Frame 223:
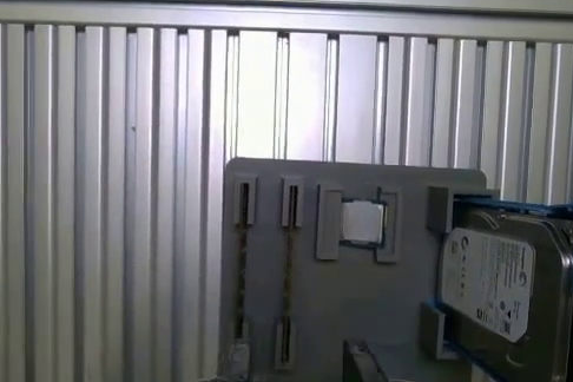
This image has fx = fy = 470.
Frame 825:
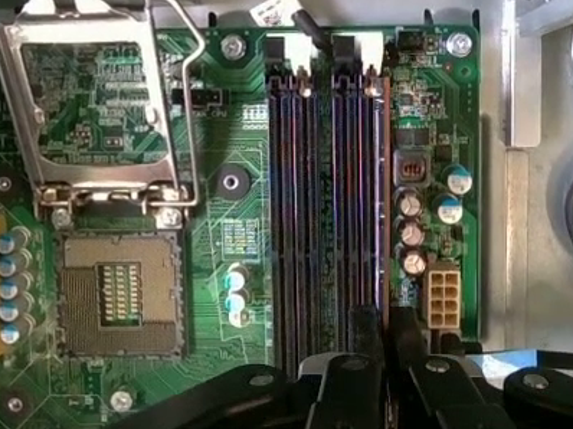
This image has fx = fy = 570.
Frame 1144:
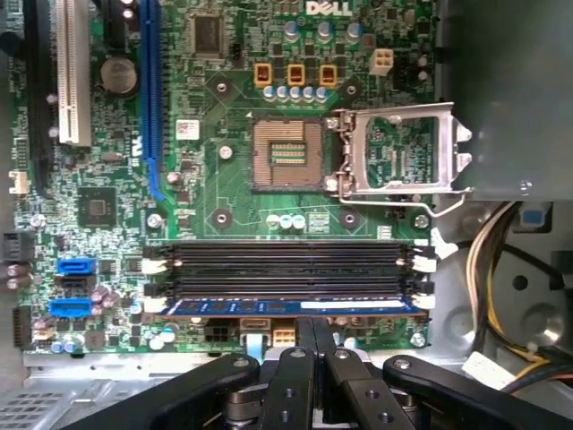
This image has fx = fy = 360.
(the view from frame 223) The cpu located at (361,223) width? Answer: Just about 3.1 cm.
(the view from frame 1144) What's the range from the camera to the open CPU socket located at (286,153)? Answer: Estimated at 20.5 cm.
